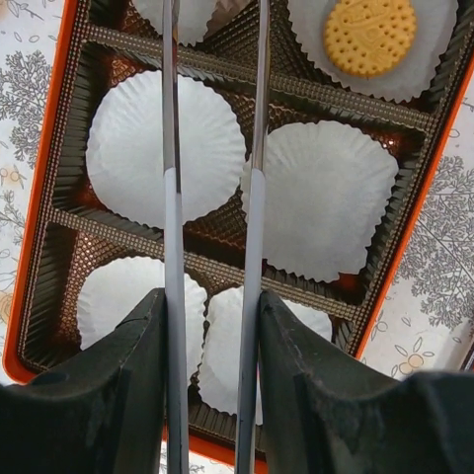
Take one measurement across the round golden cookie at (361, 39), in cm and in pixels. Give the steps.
Actual size ≈ 4.6 cm
Edges: (324, 39), (413, 39)
Apparent size = 413 − 324 = 89 px
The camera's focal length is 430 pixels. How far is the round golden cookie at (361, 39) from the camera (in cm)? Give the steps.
Distance = focal length × actual size / apparent size = 430 × 4.6 / 89 = 22.2 cm
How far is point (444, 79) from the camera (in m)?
0.206
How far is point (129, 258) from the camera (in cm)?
28.3
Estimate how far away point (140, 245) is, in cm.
25.2
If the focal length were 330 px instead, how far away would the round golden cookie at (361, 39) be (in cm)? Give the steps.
Distance = focal length × actual size / apparent size = 330 × 4.6 / 89 = 17.1 cm
